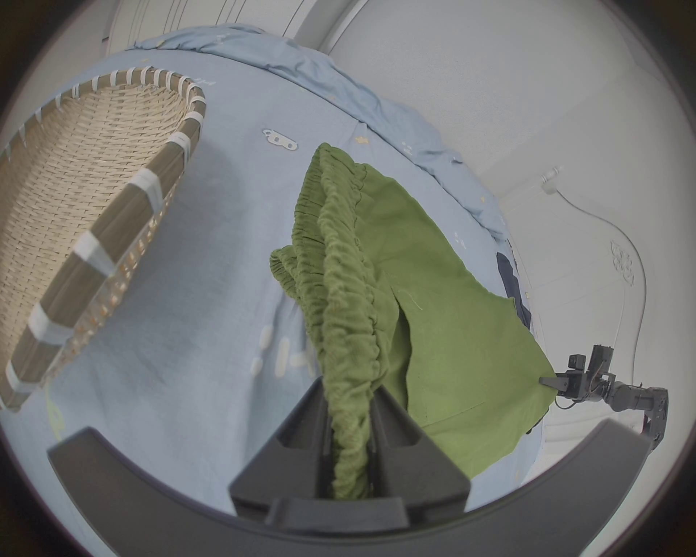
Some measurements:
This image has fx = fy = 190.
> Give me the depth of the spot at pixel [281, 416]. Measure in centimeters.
10.3
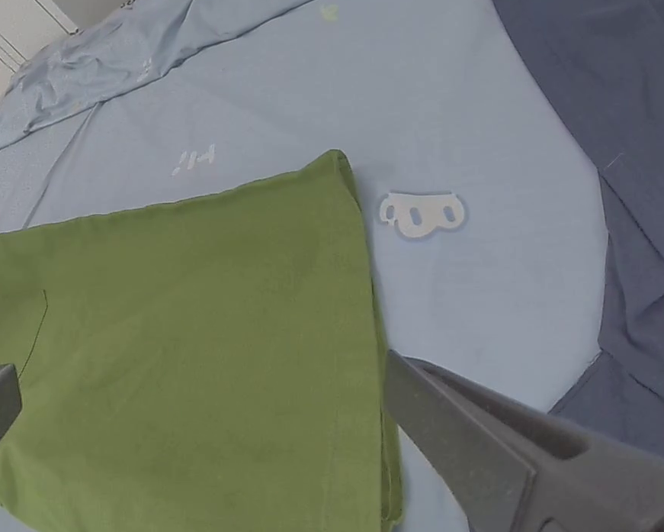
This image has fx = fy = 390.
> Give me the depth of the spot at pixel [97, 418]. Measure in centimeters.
21.0
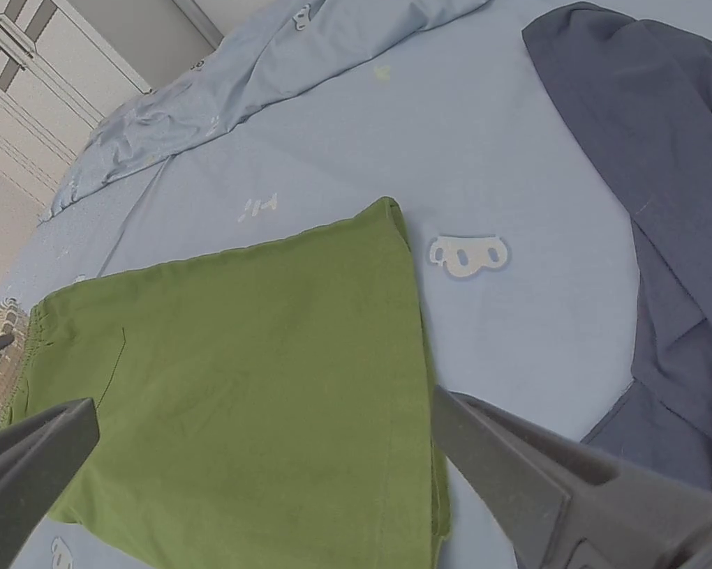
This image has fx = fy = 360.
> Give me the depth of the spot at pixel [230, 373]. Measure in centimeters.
24.7
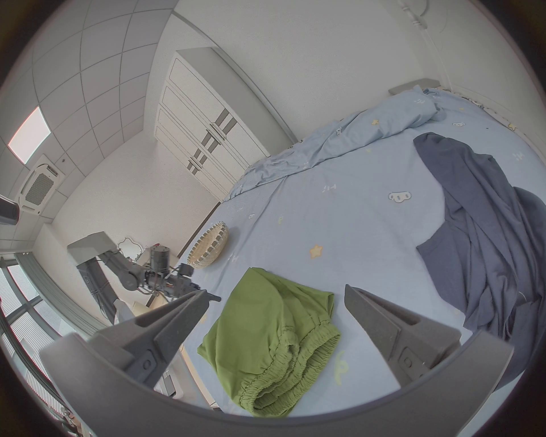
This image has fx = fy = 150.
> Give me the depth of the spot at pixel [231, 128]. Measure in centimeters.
131.4
